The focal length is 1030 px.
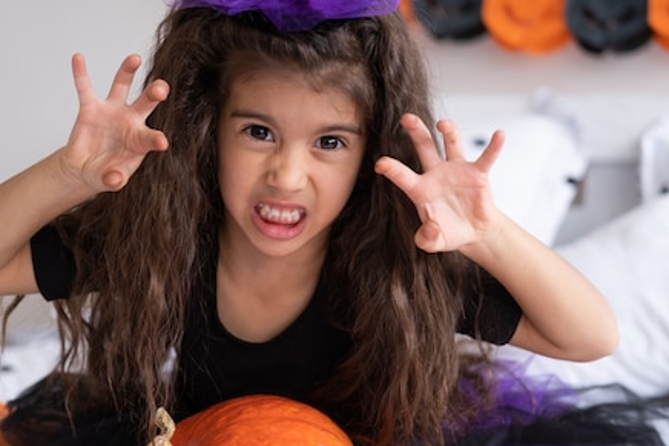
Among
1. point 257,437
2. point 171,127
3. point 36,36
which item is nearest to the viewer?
point 257,437

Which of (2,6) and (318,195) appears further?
(2,6)

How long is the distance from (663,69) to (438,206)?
1.26 m

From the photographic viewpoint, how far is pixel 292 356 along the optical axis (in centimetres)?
122

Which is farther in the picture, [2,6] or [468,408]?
[2,6]

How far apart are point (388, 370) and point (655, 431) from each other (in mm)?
390

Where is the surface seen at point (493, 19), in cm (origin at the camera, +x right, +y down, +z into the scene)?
(32, -42, 212)

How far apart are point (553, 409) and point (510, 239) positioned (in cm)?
35

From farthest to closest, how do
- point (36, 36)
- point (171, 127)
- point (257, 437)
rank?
point (36, 36), point (171, 127), point (257, 437)

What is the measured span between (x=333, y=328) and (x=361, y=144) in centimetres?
24

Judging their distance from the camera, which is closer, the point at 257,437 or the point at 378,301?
the point at 257,437

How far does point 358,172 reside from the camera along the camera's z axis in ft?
3.79

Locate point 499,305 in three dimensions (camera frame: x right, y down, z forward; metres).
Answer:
(0.19, 0.09, 1.17)

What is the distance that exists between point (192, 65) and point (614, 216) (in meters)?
1.21

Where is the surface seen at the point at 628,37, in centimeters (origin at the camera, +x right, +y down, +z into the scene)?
(58, -37, 205)

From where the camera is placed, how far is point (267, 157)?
1.06 meters

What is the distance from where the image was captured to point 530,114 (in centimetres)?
205

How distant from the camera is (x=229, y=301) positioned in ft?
4.06

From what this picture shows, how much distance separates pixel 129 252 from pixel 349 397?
300 mm

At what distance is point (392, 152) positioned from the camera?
1.12 metres

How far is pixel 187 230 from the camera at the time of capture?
1.17 meters

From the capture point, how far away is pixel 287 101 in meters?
1.04

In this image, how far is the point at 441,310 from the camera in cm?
114
